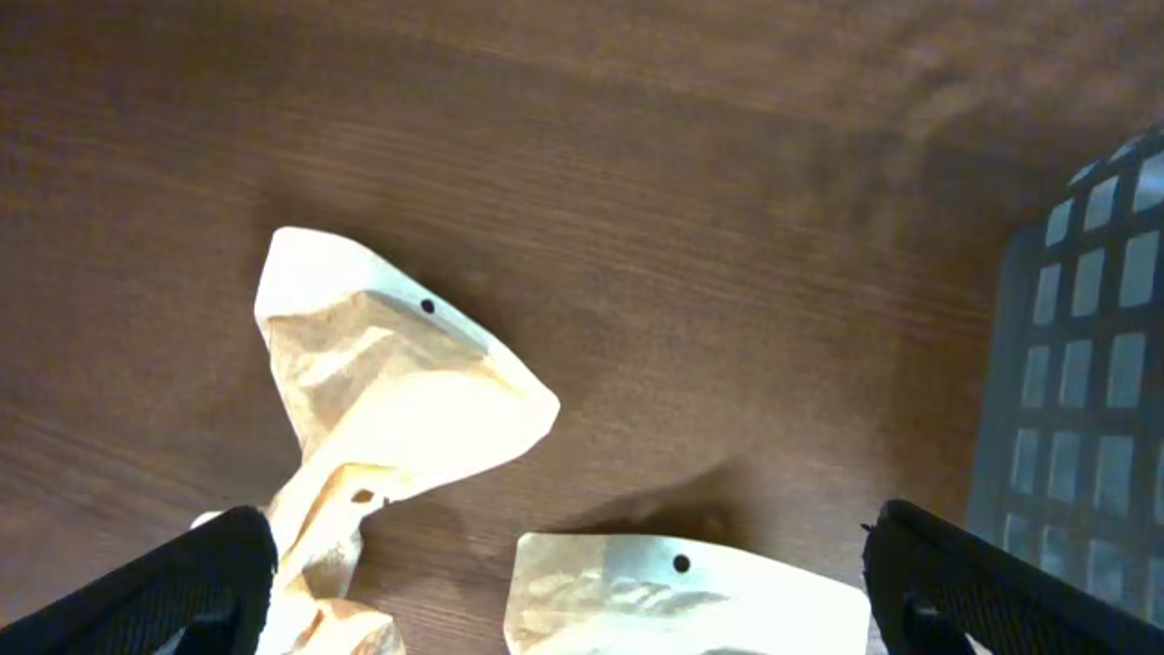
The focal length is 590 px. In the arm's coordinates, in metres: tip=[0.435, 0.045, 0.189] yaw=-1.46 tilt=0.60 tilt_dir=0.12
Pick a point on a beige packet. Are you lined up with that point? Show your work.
Beige packet: pixel (419, 406)
Going straight down, the gripper lands at: (583, 453)
Gap right in the picture ≈ -0.069 m
Gap up in the picture ≈ 0.022 m
Picture right, in the arm's axes = (cos(yaw), sin(yaw)) = (cos(-1.46), sin(-1.46)) = (0.111, -0.994)
Picture up, in the arm's axes = (-sin(yaw), cos(yaw)) = (0.994, 0.111)
Move = gap right · picture right + gap up · picture up = -0.069 · (0.111, -0.994) + 0.022 · (0.994, 0.111) = (0.014, 0.071) m
Goal = tip + move = (0.435, 0.045) + (0.014, 0.071) = (0.449, 0.116) m
Distance to move = √(0.014² + 0.071²) = 0.072 m
Lined up (within 0.02 m)? 0.072 ≥ 0.02, so no
